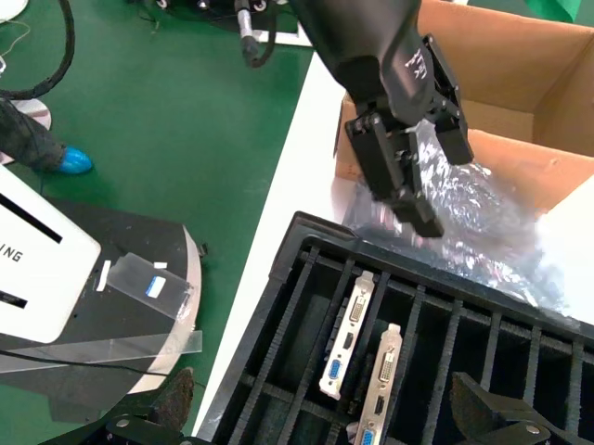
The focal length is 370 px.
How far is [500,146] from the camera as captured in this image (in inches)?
16.95

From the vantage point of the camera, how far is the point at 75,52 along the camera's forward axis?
1.770 m

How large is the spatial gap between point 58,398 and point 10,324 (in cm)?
22.2

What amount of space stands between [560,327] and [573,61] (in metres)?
0.438

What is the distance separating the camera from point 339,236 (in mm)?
374

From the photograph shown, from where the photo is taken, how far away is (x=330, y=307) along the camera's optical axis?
1.207 ft

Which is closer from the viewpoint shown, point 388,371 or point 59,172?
point 388,371

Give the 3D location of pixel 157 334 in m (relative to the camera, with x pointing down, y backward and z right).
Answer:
(0.276, -0.914, -0.358)

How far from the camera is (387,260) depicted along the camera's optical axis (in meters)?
0.368

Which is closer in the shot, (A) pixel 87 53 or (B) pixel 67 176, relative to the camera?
(B) pixel 67 176

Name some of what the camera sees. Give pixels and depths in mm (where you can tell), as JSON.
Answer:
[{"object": "packaging", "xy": [474, 222]}, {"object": "cards", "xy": [336, 371], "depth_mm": 323}, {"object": "brown box", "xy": [520, 55], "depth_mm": 562}]

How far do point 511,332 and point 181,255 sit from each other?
2.787 feet

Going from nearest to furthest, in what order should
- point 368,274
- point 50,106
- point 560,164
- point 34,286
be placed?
point 368,274
point 560,164
point 34,286
point 50,106

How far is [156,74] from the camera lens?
170.4cm

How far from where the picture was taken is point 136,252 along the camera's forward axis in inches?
39.86

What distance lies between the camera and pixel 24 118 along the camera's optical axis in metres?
1.218

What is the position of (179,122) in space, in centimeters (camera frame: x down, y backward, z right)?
(-44.5, -157.7, -51.9)

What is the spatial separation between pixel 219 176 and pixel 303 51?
2.636 feet
